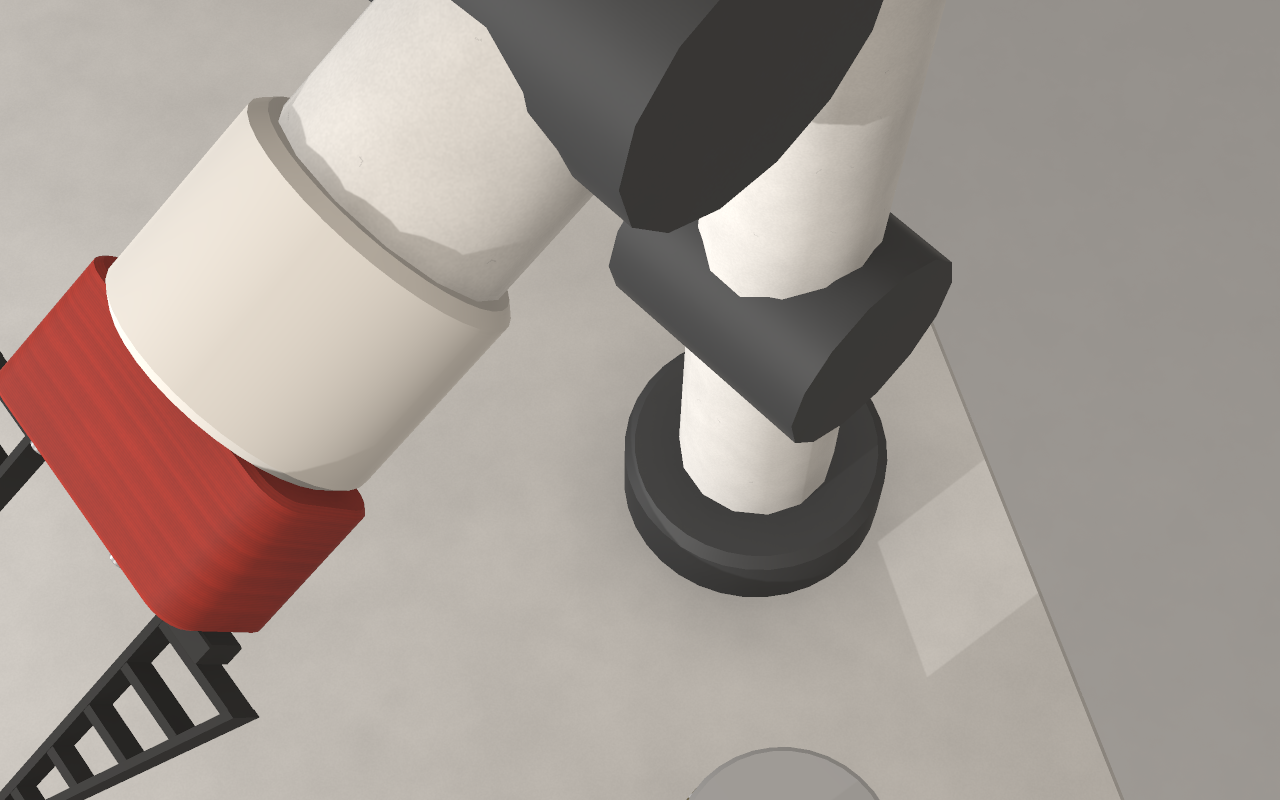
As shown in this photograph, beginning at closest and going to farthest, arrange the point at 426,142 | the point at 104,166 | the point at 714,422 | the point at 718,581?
the point at 426,142 → the point at 714,422 → the point at 718,581 → the point at 104,166

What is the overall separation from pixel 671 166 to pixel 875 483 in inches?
16.62

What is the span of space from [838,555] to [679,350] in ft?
0.395

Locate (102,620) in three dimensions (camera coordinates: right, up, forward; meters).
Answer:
(-0.210, -0.086, 0.826)

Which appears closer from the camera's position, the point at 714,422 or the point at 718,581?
the point at 714,422

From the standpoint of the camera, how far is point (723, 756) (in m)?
0.804

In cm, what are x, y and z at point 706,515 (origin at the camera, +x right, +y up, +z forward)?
(2.6, -4.4, 81.3)

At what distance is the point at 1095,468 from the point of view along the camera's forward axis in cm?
190.4

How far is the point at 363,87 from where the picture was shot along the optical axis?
16.48 inches

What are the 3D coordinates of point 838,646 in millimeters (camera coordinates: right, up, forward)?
(78, -96, 826)

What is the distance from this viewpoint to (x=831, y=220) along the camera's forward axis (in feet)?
2.088

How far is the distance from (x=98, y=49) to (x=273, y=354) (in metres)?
0.581

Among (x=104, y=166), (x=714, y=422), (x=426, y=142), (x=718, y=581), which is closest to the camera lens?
(x=426, y=142)

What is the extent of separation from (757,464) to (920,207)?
129.4 centimetres

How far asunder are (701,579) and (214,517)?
410 mm

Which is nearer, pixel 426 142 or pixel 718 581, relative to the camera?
pixel 426 142

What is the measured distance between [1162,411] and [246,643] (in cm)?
127.9

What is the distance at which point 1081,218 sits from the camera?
2.030 m

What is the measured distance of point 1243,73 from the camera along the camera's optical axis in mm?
2113

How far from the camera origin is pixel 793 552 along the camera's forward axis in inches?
31.73

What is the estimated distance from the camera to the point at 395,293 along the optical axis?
41.9cm

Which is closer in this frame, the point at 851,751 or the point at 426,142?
the point at 426,142

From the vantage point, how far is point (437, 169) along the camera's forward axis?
0.416 meters
